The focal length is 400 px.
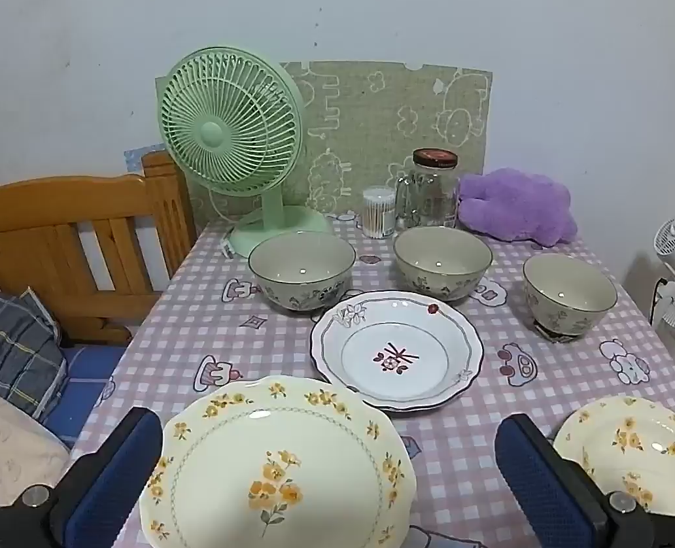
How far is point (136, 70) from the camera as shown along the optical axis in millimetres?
607

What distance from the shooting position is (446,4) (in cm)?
54.6

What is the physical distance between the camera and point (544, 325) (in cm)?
43.6

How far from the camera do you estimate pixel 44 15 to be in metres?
0.519

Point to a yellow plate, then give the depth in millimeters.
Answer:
[277,494], 288 millimeters

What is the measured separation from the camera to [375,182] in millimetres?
727

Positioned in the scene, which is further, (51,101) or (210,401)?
(51,101)

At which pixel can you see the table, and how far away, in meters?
[454, 467], 0.310 meters

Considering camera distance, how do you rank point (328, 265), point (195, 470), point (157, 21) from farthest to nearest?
point (157, 21) > point (328, 265) > point (195, 470)

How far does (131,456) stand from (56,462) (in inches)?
24.73

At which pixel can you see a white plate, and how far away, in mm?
(398, 350), 434 mm

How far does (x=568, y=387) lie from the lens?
0.378m

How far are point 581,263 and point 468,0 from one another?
1.515ft

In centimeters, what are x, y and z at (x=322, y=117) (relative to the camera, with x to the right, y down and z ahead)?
(-2.4, -27.4, 66.5)

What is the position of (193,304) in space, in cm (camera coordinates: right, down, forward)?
(-19.5, 4.0, 51.9)

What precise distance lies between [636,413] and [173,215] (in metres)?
0.788

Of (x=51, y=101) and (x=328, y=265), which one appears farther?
(x=51, y=101)

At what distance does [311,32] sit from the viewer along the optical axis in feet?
1.916

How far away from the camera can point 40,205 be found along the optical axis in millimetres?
719

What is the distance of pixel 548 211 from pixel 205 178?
1.828 ft
